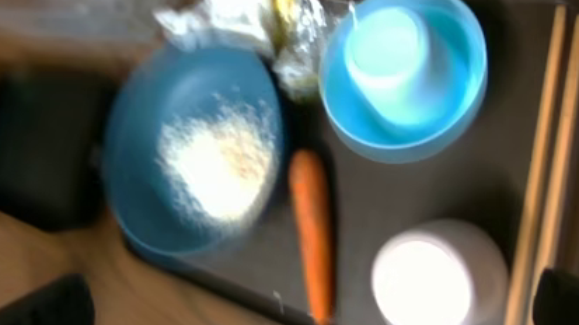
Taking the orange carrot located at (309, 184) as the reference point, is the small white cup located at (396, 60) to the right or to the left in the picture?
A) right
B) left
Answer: A
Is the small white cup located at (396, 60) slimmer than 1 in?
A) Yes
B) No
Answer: B
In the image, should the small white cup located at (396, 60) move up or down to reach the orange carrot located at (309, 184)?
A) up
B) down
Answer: B
